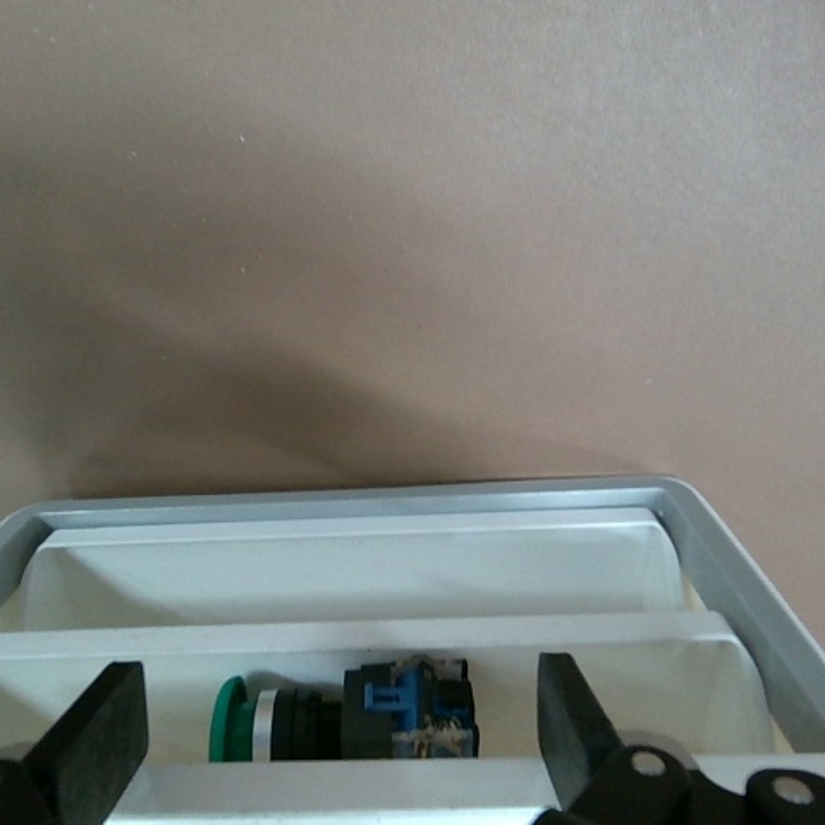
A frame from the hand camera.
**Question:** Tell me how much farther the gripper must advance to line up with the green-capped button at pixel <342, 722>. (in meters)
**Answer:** 0.016 m

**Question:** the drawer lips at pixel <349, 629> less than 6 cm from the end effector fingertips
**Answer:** yep

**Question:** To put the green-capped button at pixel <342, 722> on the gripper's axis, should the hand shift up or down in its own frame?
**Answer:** down

